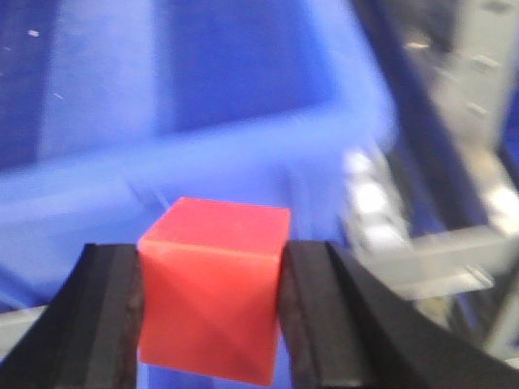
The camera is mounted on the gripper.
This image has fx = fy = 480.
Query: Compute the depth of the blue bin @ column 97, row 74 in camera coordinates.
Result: 19.5 inches
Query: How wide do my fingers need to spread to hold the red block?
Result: 1.2 inches
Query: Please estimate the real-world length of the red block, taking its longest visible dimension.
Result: 1.8 inches
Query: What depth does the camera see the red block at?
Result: 4.1 inches
